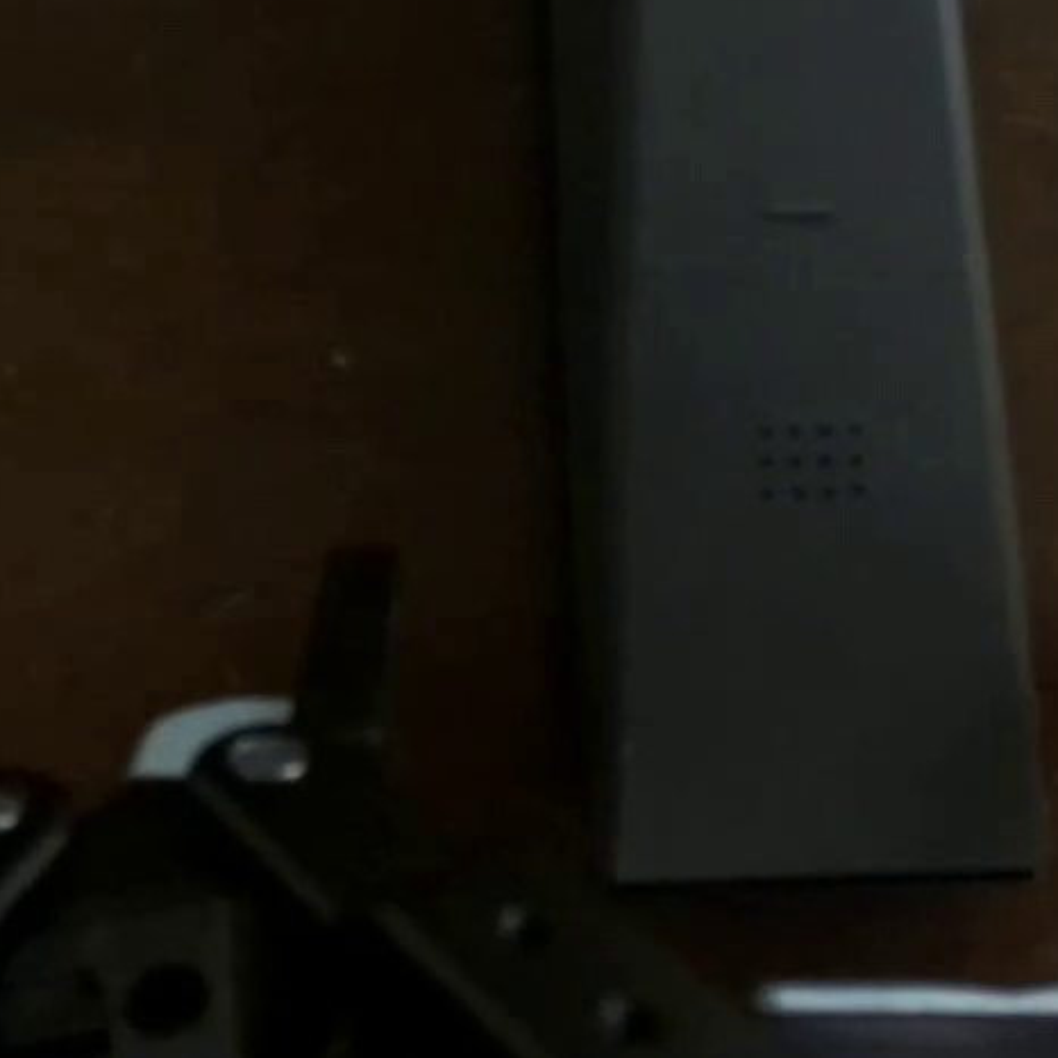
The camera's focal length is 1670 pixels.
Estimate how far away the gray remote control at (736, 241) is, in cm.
17.4
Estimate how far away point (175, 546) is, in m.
0.178
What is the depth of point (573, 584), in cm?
17.9
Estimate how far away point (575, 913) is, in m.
0.095
